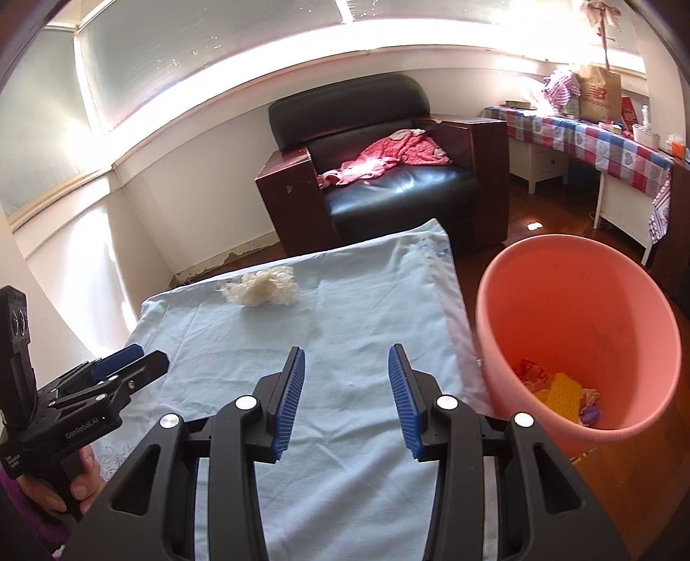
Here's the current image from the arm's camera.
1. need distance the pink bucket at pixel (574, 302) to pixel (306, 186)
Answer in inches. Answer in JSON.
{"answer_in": 28.5}
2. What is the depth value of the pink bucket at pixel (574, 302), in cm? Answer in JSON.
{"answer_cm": 23.1}
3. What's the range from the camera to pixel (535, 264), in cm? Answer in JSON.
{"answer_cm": 23.1}
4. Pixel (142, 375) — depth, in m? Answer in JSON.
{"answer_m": 0.131}
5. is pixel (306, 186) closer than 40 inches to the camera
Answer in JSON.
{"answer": true}
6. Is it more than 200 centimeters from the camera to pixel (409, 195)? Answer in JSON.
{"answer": false}
